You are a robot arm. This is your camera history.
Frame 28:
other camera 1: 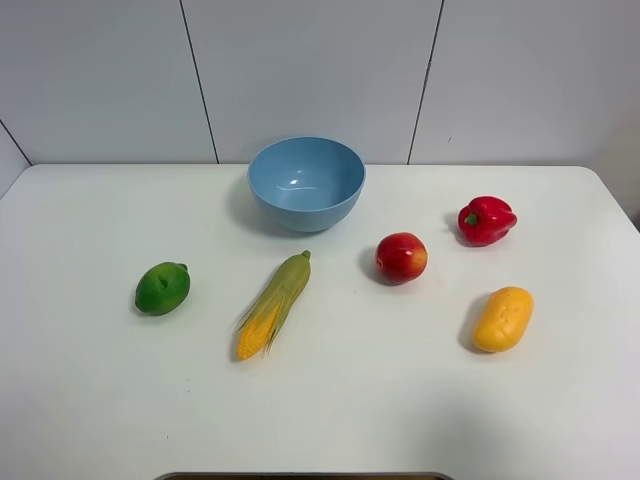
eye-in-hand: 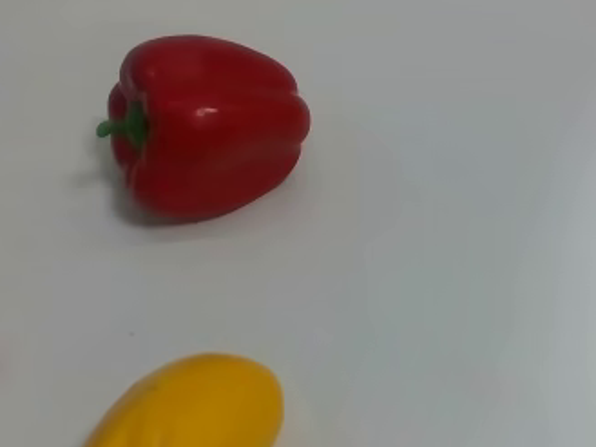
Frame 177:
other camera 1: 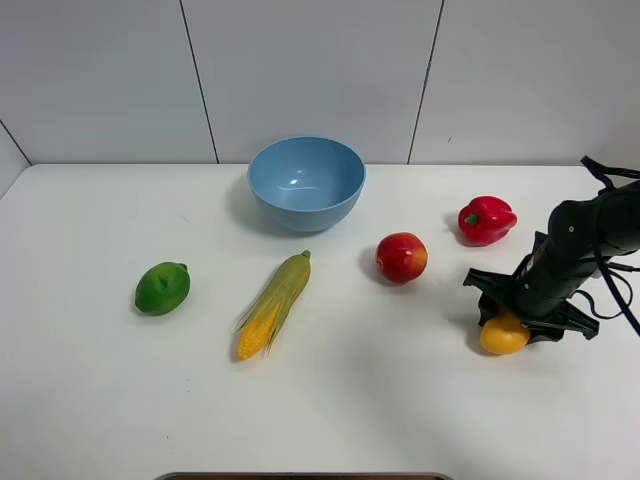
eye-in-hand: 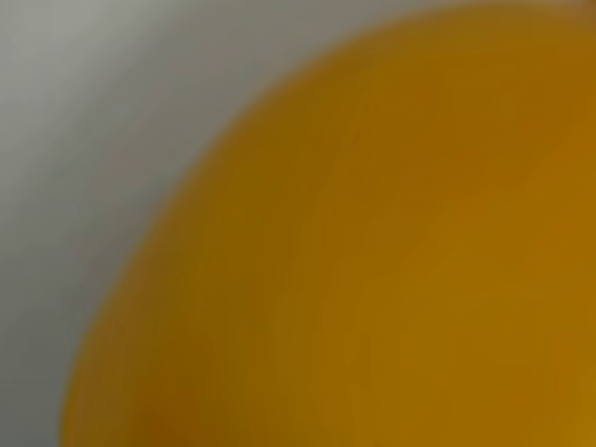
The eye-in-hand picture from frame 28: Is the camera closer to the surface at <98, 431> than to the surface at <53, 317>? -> Yes
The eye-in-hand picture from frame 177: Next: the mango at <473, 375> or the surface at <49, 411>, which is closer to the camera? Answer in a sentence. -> Depth-wise, of the mango at <473, 375> and the surface at <49, 411>, the nearer is the mango at <473, 375>.
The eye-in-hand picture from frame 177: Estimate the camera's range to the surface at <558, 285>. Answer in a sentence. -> The depth of the surface at <558, 285> is 70 mm.
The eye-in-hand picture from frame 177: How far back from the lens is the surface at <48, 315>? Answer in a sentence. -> The surface at <48, 315> lies at roughly 114 mm from the camera.
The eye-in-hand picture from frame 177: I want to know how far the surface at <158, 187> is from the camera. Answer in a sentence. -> From where the picture was taken, the surface at <158, 187> is about 109 mm away.
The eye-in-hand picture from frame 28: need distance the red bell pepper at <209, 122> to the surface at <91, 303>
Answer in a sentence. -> As the crow flies, the red bell pepper at <209, 122> to the surface at <91, 303> is 98 mm.
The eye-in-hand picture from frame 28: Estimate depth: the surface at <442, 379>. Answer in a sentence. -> The surface at <442, 379> appears at a camera distance of 464 mm.
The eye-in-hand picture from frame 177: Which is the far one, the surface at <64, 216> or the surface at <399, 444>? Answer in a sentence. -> Between the surface at <64, 216> and the surface at <399, 444>, the greater distance from the camera belongs to the surface at <64, 216>.
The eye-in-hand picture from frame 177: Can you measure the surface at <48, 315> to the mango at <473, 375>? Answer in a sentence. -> Taking depth into account, the surface at <48, 315> and the mango at <473, 375> are 58 mm apart.
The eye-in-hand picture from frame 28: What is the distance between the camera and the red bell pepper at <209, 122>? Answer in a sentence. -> By my estimate, the red bell pepper at <209, 122> is 495 mm from the camera.
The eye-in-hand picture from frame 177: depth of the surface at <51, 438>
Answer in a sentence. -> The z-distance from the camera to the surface at <51, 438> is 118 mm.
